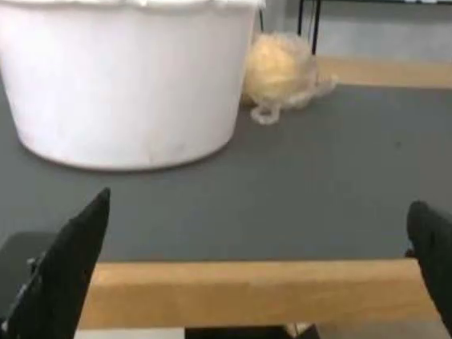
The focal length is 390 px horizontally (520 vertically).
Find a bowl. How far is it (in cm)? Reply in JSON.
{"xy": [123, 76], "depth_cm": 25.7}
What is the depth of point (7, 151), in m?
0.315
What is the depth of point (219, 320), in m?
0.220
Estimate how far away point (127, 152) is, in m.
0.281
